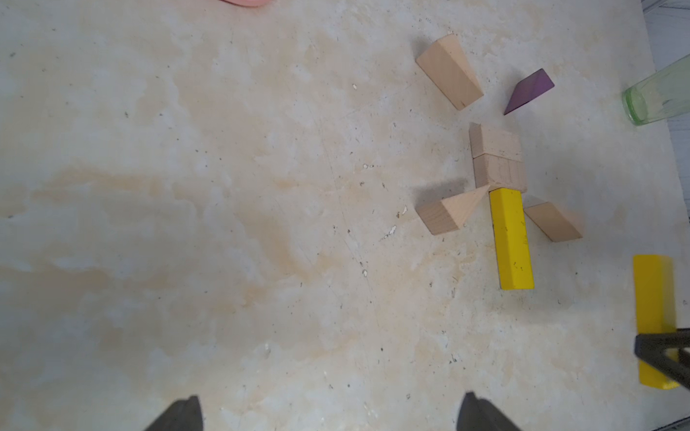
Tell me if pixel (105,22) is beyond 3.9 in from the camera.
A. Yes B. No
A
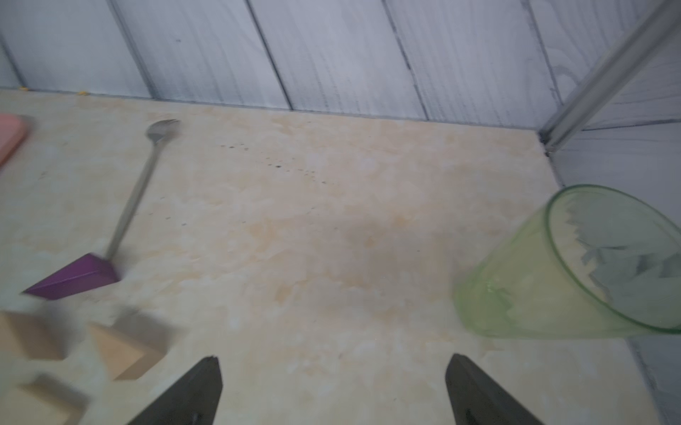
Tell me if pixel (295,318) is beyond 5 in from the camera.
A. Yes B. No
A
